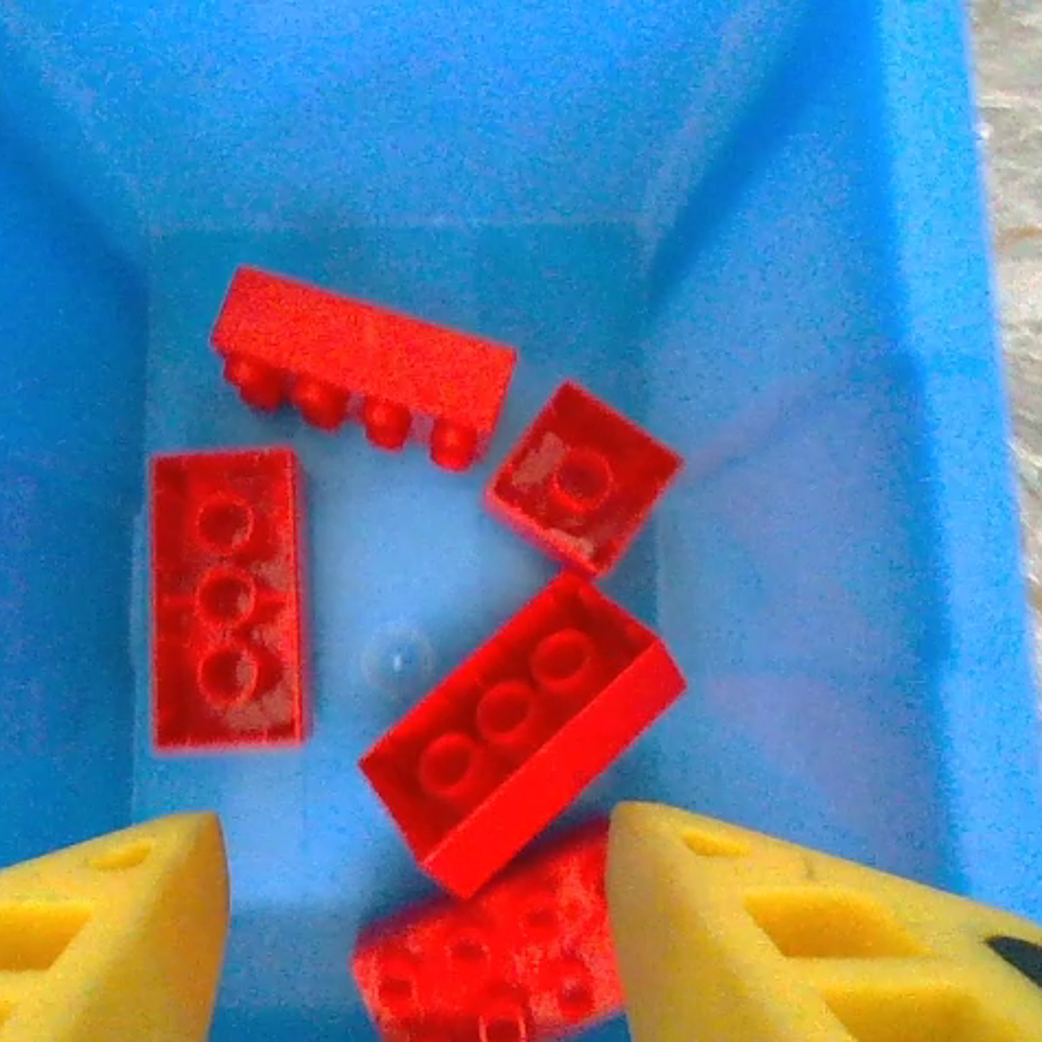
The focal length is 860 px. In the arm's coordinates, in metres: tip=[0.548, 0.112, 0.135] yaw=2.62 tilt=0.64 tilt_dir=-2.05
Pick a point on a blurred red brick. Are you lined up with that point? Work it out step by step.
Blurred red brick: at (495, 964)
Spot straight below the gripper: (430, 779)
Gap right in the image ≈ 0.012 m
Gap up in the image ≈ -0.037 m
Image right, in the arm's axes = (cos(yaw), sin(yaw)) = (cos(2.62), sin(2.62)) = (-0.867, 0.498)
Image up, in the arm's axes = (-sin(yaw), cos(yaw)) = (-0.498, -0.867)
Move = gap right × image right + gap up × image up = 0.012 × (-0.867, 0.498) + (-0.037) × (-0.498, -0.867) = (0.008, 0.038) m
Goal = tip + move = (0.548, 0.112) + (0.008, 0.038) = (0.556, 0.150) m
Length of the move = √(0.008² + 0.038²) = 0.039 m
Lined up (within 0.02 m)? 0.039 ≥ 0.02, so no
